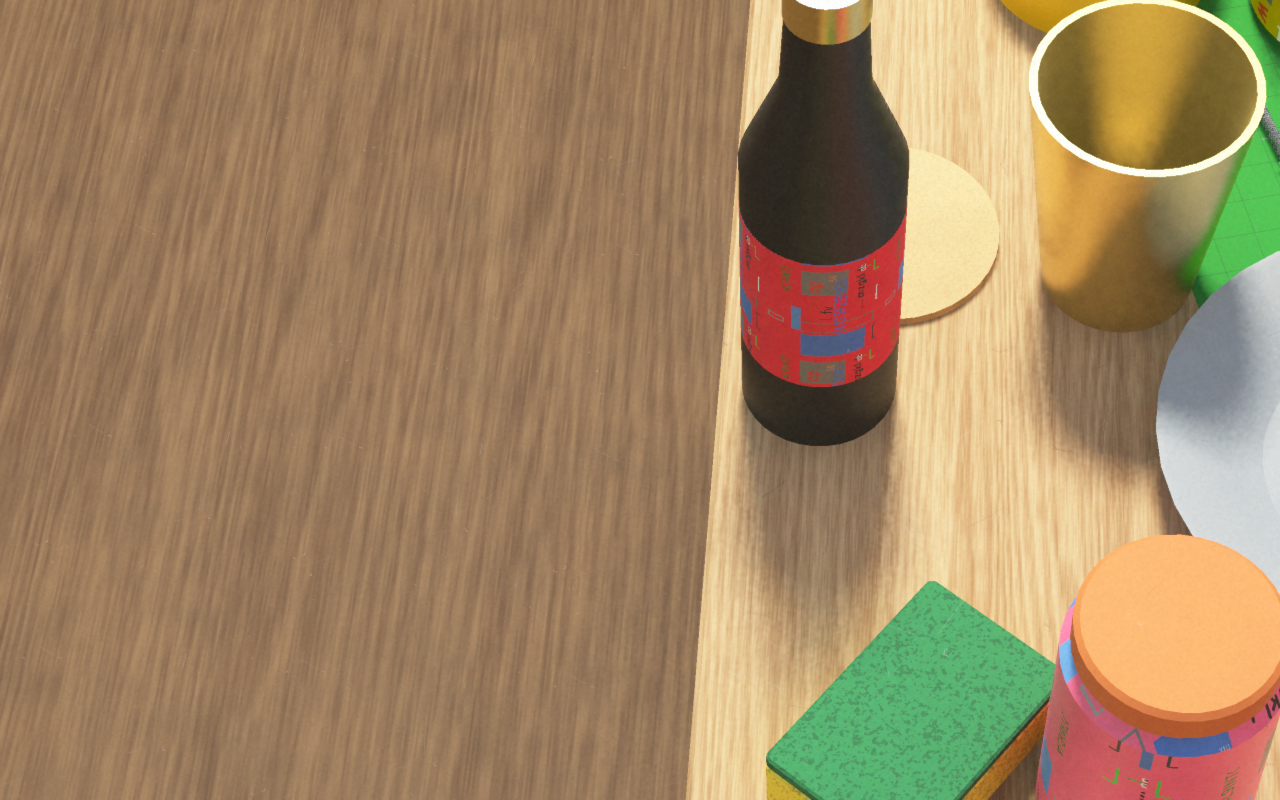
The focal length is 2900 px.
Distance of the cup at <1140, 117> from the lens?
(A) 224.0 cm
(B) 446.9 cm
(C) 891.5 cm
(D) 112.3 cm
D
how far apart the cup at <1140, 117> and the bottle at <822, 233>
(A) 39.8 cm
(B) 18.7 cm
B
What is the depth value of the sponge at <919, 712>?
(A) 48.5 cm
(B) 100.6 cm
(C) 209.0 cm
B
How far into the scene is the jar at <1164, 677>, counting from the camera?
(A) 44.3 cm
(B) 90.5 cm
B
